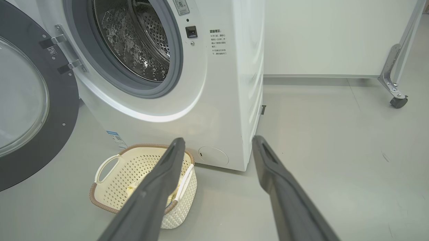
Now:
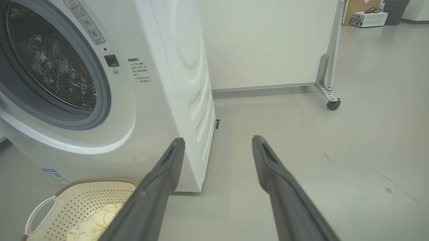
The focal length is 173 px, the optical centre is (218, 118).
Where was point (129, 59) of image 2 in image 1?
[210, 30]
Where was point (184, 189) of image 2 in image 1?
[230, 166]
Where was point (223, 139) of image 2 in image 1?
[269, 125]
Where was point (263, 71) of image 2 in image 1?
[319, 58]
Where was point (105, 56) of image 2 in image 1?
[186, 28]
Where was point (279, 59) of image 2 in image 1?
[341, 46]
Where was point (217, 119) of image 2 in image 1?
[263, 105]
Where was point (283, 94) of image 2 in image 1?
[338, 85]
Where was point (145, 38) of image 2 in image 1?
[231, 8]
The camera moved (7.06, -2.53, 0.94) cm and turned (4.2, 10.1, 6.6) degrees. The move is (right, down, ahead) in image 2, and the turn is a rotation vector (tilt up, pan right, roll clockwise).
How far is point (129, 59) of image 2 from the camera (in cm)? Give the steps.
In image 1: (210, 30)
Lens distortion: small
Without the rotation = (210, 30) rotated by (-4.2, -10.1, -6.6) degrees = (170, 46)
Disparity in x = 170 − 129 = 41 px
Pixels from centre = 170 − 218 = -48 px
Depth = (focal length × move right − pixels from centre × move ahead) / disparity = (173 × 7.06 − (-48) × 0.94) / 41 = (1221.38 − (-45.12)) / 41 = 1266.5 / 41 = 30.9 cm
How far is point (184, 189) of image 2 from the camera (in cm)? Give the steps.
In image 1: (230, 166)
Lens distortion: small
Without the rotation = (230, 166) rotated by (-4.2, -10.1, -6.6) degrees = (206, 180)
Disparity in x = 206 − 184 = 22 px
Pixels from centre = 206 − 218 = -12 px
Depth = (focal length × move right − pixels from centre × move ahead) / disparity = (173 × 7.06 − (-12) × 0.94) / 22 = (1221.38 − (-11.28)) / 22 = 1232.66 / 22 = 56.0 cm
